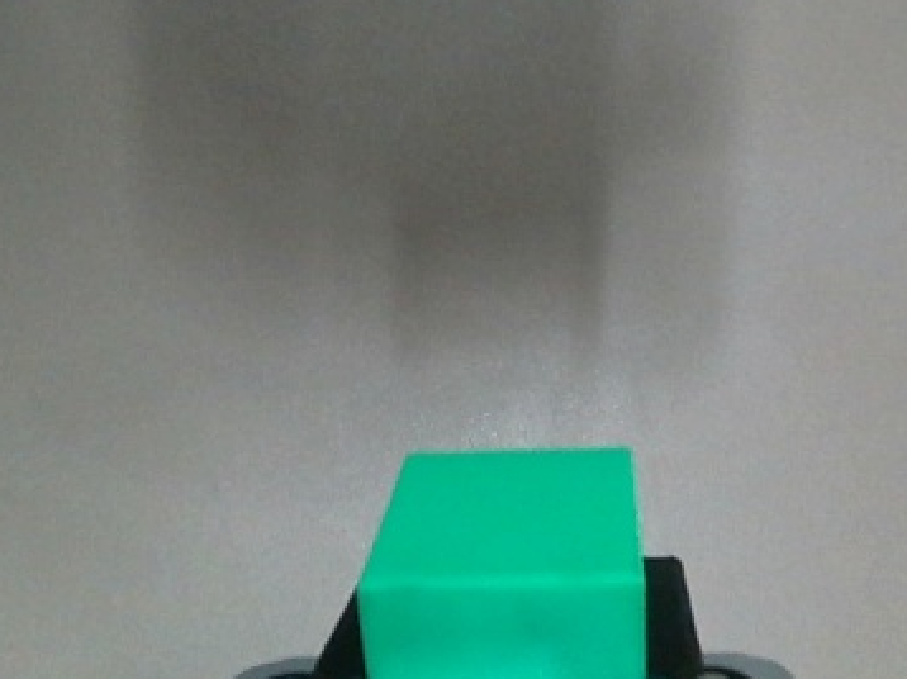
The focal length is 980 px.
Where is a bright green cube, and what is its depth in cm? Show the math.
Location: (500, 591)
Endpoints: (364, 635), (645, 628)
Span in the image = √((645 − 364)² + (635 − 628)²) = 281 px
Physical span ≈ 3.4 cm
Distance = focal length × physical span ÷ span in the image = 980 × 3.4 ÷ 281 = 11.9 cm
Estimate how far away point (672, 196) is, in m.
0.246
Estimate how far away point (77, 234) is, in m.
0.234
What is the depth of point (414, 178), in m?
0.240
